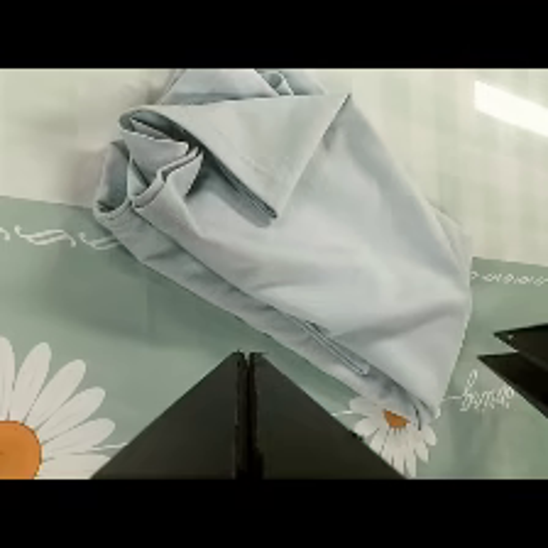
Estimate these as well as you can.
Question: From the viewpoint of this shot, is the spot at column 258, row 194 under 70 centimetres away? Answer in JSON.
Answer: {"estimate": true}

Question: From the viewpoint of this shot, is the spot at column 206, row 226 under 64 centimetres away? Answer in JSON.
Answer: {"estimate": true}

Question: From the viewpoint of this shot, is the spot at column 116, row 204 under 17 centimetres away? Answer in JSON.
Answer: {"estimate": false}

